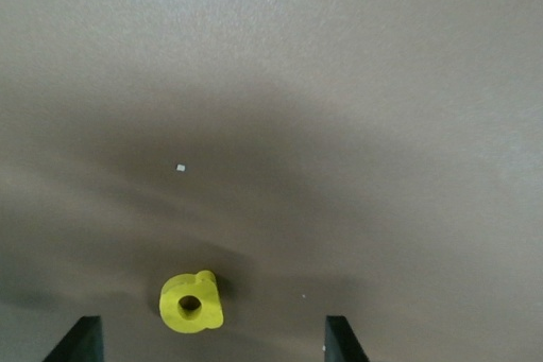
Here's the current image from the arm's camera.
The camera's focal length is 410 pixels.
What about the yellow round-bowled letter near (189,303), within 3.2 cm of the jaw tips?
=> yep
